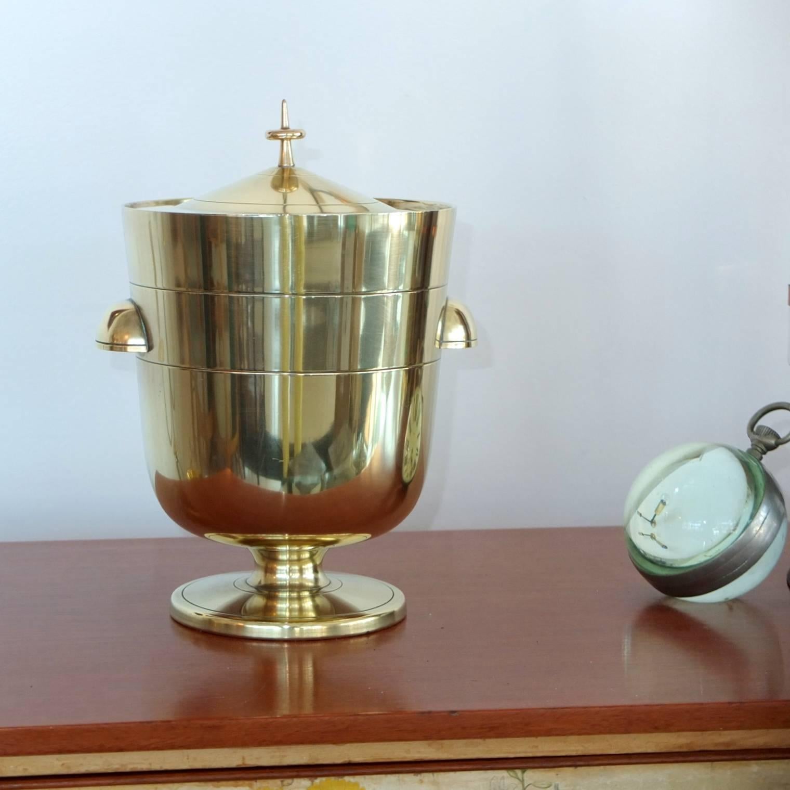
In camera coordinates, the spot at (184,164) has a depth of 125.8 cm.
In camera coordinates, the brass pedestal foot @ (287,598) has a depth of 101.3 cm.
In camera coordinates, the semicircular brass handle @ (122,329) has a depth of 97.6 cm.
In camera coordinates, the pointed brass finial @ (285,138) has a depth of 99.2 cm.
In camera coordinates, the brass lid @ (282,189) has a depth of 97.0 cm.
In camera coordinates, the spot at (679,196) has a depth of 132.8 cm.
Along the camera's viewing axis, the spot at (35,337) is 127.1 cm out.
